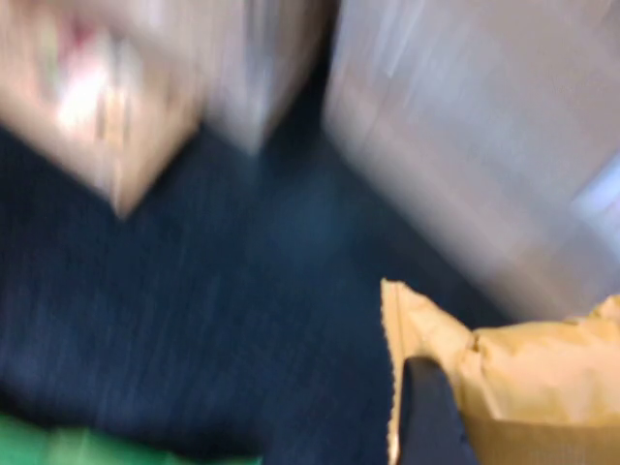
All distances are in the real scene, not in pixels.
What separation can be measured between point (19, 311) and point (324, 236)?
0.17 meters

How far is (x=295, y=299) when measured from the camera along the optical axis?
0.33m

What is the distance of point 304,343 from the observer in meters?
0.32

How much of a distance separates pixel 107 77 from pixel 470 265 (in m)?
0.23

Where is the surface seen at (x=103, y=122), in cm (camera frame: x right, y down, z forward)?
(-11.0, -6.6, 31.9)

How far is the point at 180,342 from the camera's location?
314 millimetres

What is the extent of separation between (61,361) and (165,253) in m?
0.08

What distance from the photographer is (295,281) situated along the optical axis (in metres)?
0.33

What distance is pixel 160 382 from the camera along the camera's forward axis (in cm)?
31.0

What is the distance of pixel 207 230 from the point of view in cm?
32.6

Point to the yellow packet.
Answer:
(542, 379)

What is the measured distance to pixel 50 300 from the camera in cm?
31.2

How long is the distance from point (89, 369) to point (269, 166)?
146 millimetres

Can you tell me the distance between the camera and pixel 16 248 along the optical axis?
1.032ft

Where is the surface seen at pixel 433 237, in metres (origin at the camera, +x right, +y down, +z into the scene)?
(0.072, -0.004, 0.340)
